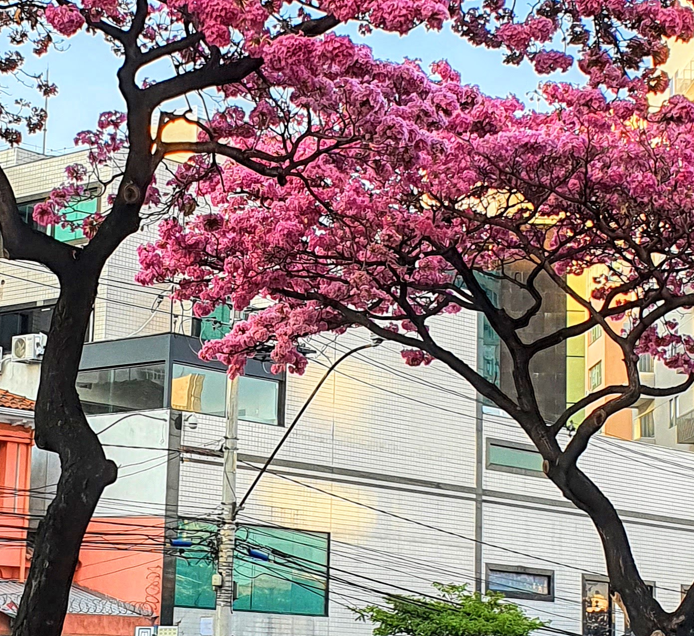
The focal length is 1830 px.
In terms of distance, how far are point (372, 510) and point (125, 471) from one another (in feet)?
20.3

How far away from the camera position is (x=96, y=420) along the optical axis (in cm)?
4039

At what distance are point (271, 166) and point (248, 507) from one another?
22.3m

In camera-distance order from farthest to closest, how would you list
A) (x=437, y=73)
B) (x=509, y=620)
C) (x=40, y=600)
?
(x=509, y=620)
(x=437, y=73)
(x=40, y=600)

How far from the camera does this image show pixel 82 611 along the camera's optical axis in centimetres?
3653

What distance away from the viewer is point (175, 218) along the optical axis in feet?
72.5

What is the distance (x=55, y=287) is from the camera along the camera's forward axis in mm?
44962

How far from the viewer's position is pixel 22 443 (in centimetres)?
3949

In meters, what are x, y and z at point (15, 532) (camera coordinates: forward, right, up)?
(38.84, -7.01, -4.52)

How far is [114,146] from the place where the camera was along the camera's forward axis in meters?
18.9

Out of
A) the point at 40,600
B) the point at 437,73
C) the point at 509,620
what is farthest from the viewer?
the point at 509,620

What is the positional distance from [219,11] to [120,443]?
2612cm

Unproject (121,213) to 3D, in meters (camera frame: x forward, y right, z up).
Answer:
(14.44, -1.79, 0.82)

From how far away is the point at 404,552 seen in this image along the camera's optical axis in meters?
42.8

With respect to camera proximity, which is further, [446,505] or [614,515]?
[446,505]

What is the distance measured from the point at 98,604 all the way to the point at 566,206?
64.1ft

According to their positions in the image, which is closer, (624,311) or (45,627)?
(45,627)

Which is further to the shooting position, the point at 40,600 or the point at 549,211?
the point at 549,211

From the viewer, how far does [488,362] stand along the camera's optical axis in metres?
47.7

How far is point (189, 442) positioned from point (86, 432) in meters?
24.6

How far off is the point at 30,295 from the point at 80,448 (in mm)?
33818

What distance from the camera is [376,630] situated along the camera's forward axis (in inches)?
1509

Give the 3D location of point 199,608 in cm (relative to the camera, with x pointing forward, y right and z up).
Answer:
(3809, -304, -597)
